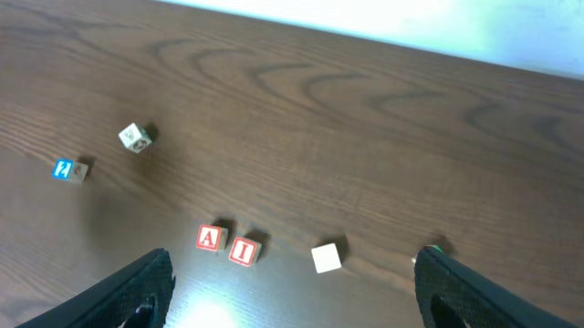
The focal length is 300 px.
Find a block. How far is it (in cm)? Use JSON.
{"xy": [134, 138], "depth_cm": 45.2}
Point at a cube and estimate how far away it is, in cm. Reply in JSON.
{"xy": [69, 171], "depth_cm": 45.3}
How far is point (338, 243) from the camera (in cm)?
39.9
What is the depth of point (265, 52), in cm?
49.3
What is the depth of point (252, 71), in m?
0.487
